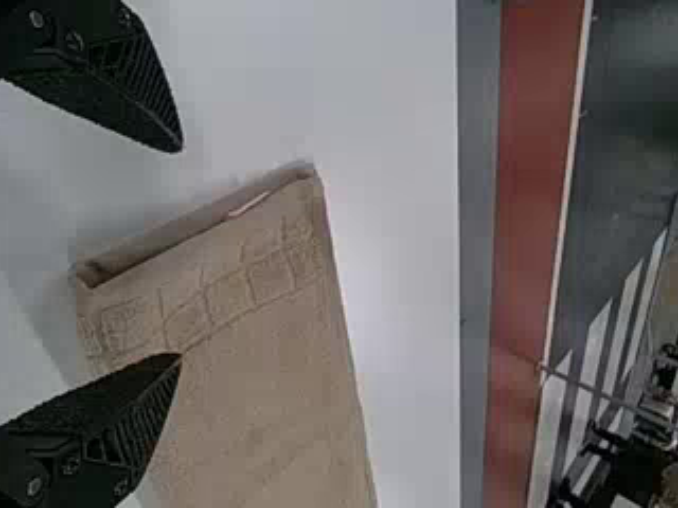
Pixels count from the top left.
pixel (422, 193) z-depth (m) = 0.41
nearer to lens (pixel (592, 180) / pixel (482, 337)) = pixel (482, 337)
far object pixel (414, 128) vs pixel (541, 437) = pixel (541, 437)
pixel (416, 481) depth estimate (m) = 0.57
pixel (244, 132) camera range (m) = 0.28
